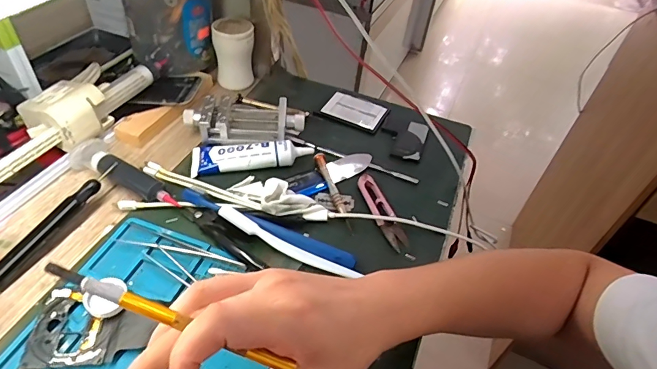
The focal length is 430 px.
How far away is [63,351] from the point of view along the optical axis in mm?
318

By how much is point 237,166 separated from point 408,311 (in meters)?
0.269

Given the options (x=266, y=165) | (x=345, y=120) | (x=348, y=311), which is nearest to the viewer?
(x=348, y=311)

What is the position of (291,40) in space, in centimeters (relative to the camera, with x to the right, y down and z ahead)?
(-4.8, -18.9, 56.6)

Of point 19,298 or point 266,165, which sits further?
point 266,165

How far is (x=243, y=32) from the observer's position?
55.7 centimetres

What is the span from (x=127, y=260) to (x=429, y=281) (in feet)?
0.874

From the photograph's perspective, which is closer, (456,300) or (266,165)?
(456,300)

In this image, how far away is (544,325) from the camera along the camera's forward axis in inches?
13.80

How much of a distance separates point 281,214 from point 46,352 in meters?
0.220

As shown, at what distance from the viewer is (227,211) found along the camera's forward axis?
0.404 metres

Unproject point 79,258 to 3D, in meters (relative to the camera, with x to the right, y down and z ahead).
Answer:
(-0.228, 0.068, 0.389)

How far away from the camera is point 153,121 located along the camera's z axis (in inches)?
20.42

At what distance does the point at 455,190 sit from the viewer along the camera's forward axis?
0.499 meters

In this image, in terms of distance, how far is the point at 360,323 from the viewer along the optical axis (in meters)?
0.259

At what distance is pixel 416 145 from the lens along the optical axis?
1.771ft

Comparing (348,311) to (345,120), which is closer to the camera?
(348,311)

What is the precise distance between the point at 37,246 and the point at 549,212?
42.87 inches

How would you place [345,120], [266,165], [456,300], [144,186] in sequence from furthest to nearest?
[345,120] → [266,165] → [144,186] → [456,300]

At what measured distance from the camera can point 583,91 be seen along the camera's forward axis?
1.192 meters

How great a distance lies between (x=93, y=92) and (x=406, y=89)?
2402mm

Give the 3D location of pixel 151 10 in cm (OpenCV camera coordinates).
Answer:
(-22.1, -21.7, 53.5)

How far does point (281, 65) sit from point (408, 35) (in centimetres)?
192.7
